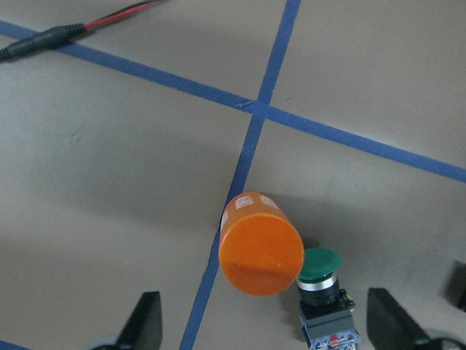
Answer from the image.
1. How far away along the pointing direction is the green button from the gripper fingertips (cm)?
7.5
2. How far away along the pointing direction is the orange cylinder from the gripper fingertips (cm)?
2.2
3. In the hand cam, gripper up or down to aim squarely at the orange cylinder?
up
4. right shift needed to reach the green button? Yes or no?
Yes
